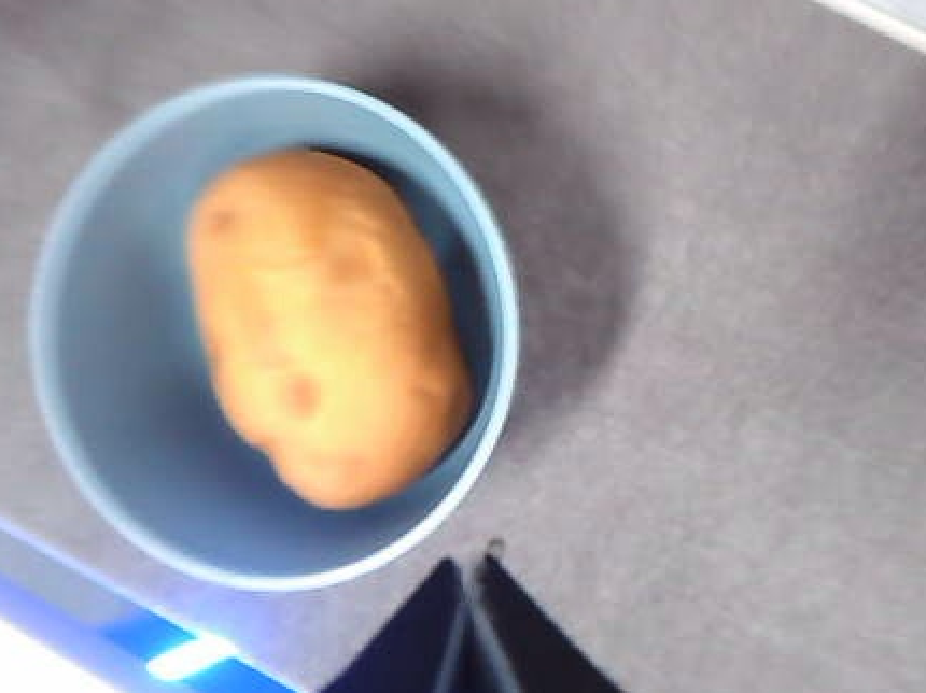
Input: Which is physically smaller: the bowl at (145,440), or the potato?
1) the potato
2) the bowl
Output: 1
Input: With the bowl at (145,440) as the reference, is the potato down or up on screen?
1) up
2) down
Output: 1
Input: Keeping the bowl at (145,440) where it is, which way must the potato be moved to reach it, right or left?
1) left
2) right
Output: 1
